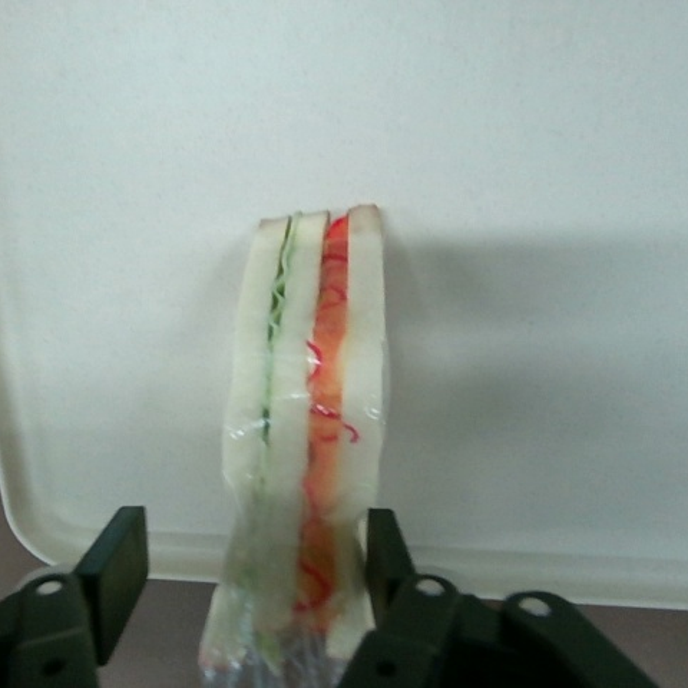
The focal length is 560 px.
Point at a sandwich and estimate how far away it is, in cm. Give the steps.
Pixel: (306, 371)
Opposite edges: (222, 442), (380, 452)
Span in pixels = √((380 − 222)² + (452 − 442)²) = 158 px
Physical span ≈ 4.4 cm
Depth = focal length × physical span ÷ span in pixels = 560 × 4.4 ÷ 158 = 15.6 cm
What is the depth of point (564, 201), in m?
0.203
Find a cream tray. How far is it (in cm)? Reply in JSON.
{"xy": [556, 217], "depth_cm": 20.5}
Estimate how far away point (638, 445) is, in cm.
23.4
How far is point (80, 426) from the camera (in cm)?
25.1
